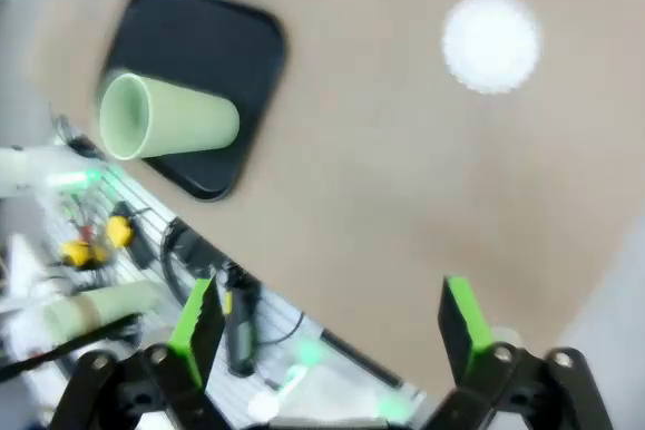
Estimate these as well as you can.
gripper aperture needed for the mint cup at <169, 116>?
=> approximately 7.5 centimetres
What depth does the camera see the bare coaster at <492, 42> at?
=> approximately 36.9 centimetres
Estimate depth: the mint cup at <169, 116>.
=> approximately 37.6 centimetres
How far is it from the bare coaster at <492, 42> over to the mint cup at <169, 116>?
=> approximately 33.3 centimetres
